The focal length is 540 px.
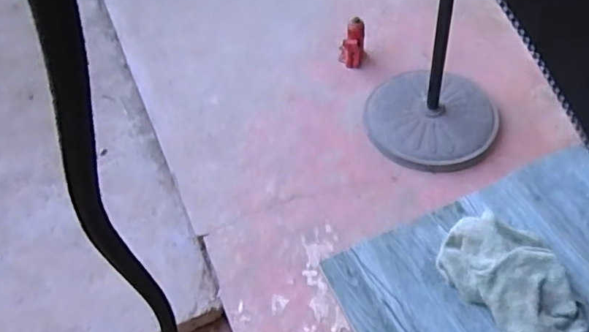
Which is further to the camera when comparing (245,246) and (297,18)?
(297,18)

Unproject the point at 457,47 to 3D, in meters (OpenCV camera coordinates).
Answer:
(0.485, -0.350, 1.587)

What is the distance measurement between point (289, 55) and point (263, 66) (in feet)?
0.322

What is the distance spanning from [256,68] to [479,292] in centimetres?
121.9

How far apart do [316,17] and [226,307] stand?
1.083m

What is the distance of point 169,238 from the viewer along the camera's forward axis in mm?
1447

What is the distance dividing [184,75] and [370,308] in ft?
3.849

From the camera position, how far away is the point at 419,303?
739 millimetres

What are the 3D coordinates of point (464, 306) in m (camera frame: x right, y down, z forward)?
(0.231, 0.190, 0.730)

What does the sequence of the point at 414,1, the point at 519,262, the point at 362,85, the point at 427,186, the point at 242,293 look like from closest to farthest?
the point at 519,262, the point at 242,293, the point at 427,186, the point at 362,85, the point at 414,1

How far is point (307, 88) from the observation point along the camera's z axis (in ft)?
5.582

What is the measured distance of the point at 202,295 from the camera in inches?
53.38

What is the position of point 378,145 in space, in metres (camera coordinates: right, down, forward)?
(0.240, -0.059, 1.524)

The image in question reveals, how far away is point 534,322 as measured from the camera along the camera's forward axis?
682mm

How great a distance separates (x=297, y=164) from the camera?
1.533 m

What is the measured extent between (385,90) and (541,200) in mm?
825

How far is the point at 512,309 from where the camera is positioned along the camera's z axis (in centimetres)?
69.4

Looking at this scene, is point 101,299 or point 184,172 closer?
point 101,299

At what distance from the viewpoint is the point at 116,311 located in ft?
4.367

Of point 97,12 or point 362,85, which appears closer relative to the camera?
point 362,85

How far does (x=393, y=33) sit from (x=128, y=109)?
910 millimetres

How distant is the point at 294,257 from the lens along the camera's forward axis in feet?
4.494

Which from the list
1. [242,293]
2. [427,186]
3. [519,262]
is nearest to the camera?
[519,262]
